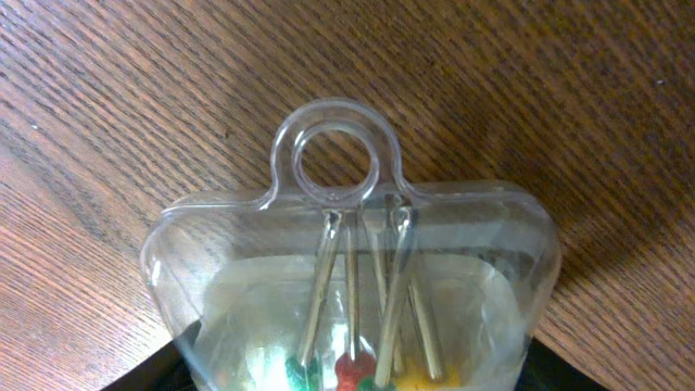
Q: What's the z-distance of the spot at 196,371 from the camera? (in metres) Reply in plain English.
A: Looking through the camera, the spot at 196,371 is about 0.068 m away.
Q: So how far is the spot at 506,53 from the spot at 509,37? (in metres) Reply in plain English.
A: As the crow flies, the spot at 506,53 to the spot at 509,37 is 0.003 m.
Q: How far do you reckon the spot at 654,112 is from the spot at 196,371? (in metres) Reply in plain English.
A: The real-world distance between the spot at 654,112 and the spot at 196,371 is approximately 0.107 m.
